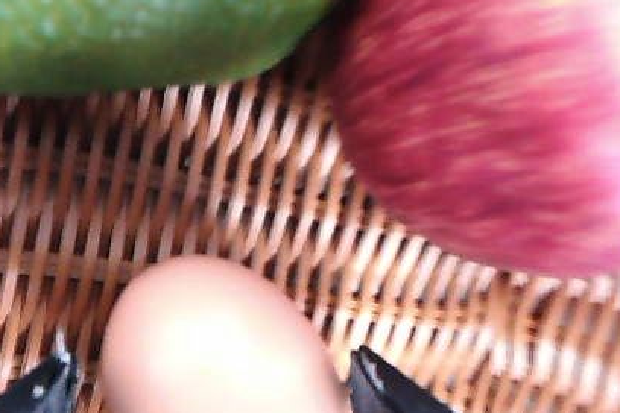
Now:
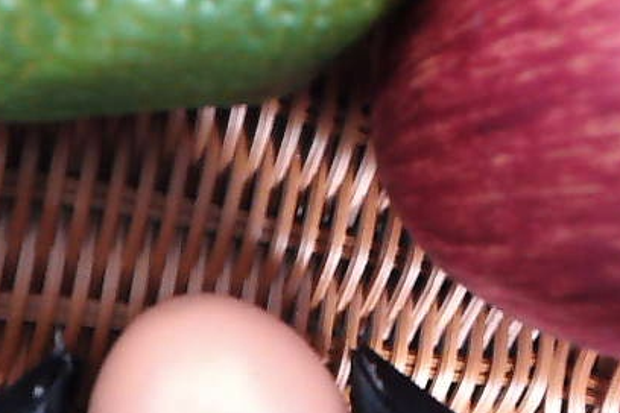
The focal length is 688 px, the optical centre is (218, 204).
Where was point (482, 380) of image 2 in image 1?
[436, 324]
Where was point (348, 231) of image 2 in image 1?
[319, 197]
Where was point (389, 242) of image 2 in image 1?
[354, 205]
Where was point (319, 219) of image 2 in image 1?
[294, 186]
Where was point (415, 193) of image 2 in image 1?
[363, 147]
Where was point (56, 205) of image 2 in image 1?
[71, 176]
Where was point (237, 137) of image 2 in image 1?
[222, 116]
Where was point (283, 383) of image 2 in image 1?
[262, 309]
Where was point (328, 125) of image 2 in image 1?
[299, 106]
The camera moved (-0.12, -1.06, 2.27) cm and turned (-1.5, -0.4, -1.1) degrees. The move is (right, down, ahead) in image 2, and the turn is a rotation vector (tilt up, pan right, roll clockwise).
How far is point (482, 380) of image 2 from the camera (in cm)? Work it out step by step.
Match in image 1: (436, 324)
Lens distortion: small
Corrected for the turn = (436, 324) rotated by (1.5, 0.4, 1.1) degrees = (438, 310)
Disparity in y = 310 - 380 = -70 px
Pixels from centre = 310 - 204 = 106 px
Depth = (focal length * move down - pixels from centre * move ahead) / disparity = (688 * (-1.06) - 106 * 2.27) / (-70) = (-729.28 - 240.62) / (-70) = -969.9 / (-70) = 13.9 cm
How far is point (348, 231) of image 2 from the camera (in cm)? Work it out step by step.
Match in image 1: (319, 197)
Lens distortion: small
Corrected for the turn = (319, 197) rotated by (1.5, 0.4, 1.1) degrees = (324, 181)
Disparity in y = 181 - 231 = -50 px
Pixels from centre = 181 - 204 = -23 px
Depth = (focal length * move down - pixels from centre * move ahead) / disparity = (688 * (-1.06) - (-23) * 2.27) / (-50) = (-729.28 - (-52.21)) / (-50) = -677.07 / (-50) = 13.5 cm
